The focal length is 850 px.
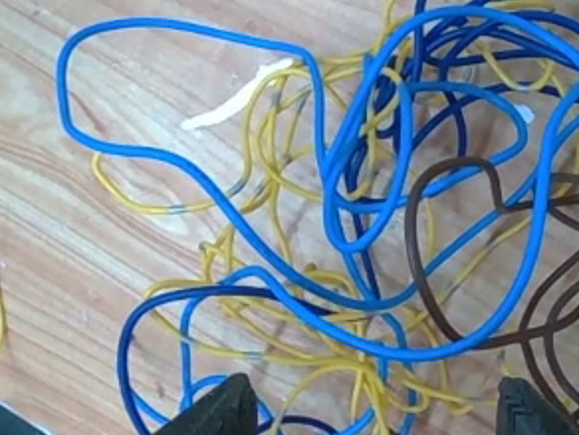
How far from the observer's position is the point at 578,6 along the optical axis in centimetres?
18.5

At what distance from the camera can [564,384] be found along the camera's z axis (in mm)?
186

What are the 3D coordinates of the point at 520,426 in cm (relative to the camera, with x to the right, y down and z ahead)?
(3.2, 2.9, 11.3)

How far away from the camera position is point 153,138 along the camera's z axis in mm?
231

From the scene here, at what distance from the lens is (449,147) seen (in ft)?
0.642

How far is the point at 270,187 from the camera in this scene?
21.8cm

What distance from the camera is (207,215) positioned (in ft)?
0.741

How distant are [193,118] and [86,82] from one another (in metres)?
0.033

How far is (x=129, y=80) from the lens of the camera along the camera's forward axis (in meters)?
0.233

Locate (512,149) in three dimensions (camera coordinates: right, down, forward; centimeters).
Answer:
(5.0, -1.5, 18.7)

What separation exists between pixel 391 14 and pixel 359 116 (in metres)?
0.055

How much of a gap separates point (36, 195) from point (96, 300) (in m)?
0.033

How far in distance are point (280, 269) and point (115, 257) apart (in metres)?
0.053

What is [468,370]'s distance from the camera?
198 millimetres

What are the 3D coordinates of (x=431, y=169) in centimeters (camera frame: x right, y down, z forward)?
(3.3, -1.1, 19.3)

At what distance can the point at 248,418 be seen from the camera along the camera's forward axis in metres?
0.137

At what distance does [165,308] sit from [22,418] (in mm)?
60
